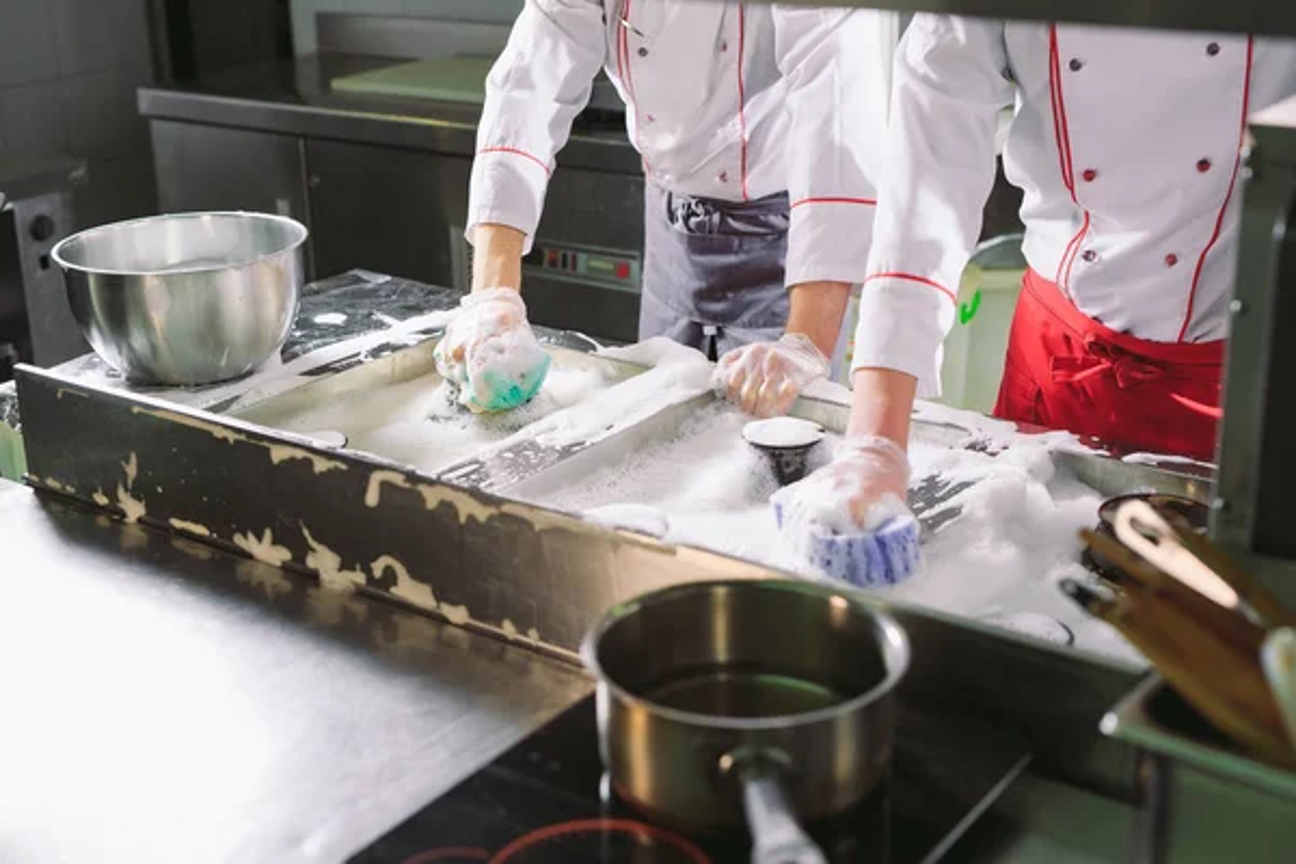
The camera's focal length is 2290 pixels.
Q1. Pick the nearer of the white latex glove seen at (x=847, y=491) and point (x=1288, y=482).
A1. Point (x=1288, y=482)

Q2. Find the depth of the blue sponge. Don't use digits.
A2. Two hundred three centimetres

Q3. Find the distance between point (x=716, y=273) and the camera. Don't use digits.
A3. Two hundred ninety-nine centimetres

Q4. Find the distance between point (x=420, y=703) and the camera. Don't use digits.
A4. One hundred ninety-eight centimetres

